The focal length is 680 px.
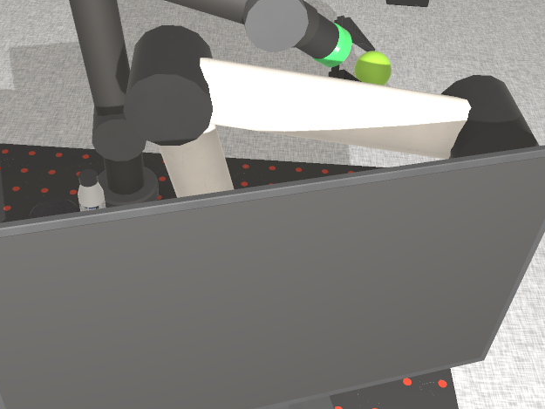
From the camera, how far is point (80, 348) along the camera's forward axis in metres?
0.67

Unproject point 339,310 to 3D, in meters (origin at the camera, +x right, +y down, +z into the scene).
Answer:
(0.074, 0.118, 0.755)

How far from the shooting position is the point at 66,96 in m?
2.65

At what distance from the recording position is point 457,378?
5.970ft

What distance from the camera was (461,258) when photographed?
753mm

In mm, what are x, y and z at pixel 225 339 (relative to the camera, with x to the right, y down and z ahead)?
(-50, 145, 731)

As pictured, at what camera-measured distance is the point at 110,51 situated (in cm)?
103.8

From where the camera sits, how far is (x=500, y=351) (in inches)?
74.53

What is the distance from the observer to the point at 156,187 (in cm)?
125.9

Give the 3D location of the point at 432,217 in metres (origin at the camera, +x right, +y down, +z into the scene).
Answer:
(0.161, 0.013, 0.689)

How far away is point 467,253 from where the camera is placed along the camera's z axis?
75.0 centimetres

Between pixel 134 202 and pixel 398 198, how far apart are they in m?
0.68

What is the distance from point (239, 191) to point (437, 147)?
0.33 m

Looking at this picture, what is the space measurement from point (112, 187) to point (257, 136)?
134.5 cm

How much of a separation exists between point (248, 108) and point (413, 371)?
0.41m

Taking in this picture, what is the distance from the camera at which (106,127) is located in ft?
3.65
